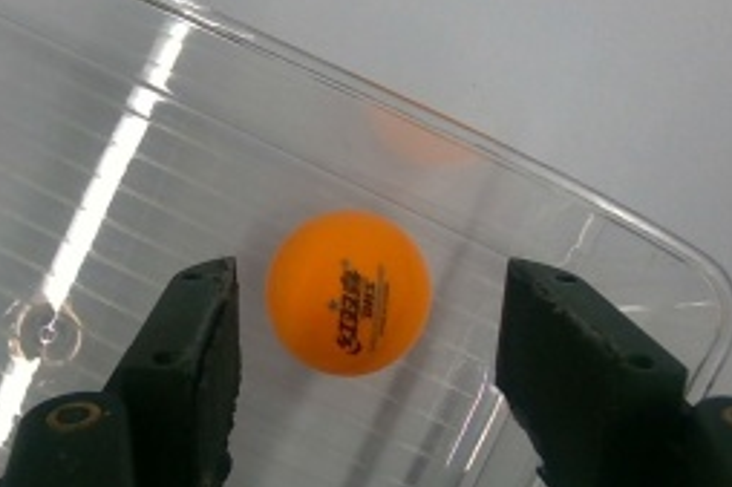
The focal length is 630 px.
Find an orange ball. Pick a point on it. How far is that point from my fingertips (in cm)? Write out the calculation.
Where the fingertips would meet: pixel (370, 309), depth ~ 11.4 cm
Orange ball: pixel (350, 286), depth ~ 13.4 cm
Ahead = object depth - fingertip depth = 13.4 - 11.4 = 2.0 cm
Right of the fingertips ~ -0.3 cm
Down from the fingertips ~ -0.4 cm
Straight-line distance = sqrt(ahead**2 + right**2 + down**2) = sqrt(2.0**2 + (-0.3)**2 + (-0.4)**2) = 2.1 cm
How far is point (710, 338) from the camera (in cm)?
18.3
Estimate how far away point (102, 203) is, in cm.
18.4
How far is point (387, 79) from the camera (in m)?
0.183
